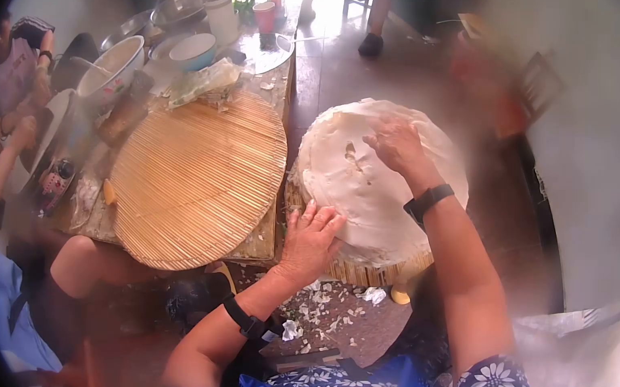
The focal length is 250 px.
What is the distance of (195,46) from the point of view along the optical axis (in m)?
0.526

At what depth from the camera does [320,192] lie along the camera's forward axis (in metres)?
0.467

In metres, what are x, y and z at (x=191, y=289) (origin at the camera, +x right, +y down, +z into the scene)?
(-0.206, 0.162, 0.364)

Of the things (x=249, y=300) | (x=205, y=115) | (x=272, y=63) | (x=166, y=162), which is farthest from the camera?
(x=272, y=63)

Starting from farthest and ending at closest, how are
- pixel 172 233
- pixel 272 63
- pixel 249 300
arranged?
1. pixel 272 63
2. pixel 172 233
3. pixel 249 300

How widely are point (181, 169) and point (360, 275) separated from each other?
0.457 m

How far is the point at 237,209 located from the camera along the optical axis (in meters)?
0.410

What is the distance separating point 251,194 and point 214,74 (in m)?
0.303

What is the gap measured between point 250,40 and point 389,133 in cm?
54.6

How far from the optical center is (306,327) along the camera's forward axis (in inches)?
29.36

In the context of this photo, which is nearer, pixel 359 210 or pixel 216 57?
pixel 359 210

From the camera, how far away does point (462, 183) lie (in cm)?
46.2

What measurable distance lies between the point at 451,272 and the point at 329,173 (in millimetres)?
289

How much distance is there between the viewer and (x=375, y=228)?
1.449ft

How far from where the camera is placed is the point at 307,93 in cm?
116.6

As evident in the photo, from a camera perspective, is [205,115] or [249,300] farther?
[205,115]

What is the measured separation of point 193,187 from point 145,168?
0.143 meters

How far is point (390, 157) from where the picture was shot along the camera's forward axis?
1.276 feet

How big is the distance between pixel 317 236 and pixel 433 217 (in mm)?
183

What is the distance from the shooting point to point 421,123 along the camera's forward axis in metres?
0.511

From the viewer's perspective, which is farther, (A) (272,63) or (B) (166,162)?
(A) (272,63)

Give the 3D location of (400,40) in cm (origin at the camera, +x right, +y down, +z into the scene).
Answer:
(60.1, -106.2, 138.5)

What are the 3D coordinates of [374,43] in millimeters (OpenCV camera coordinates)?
(375, -930, 1282)
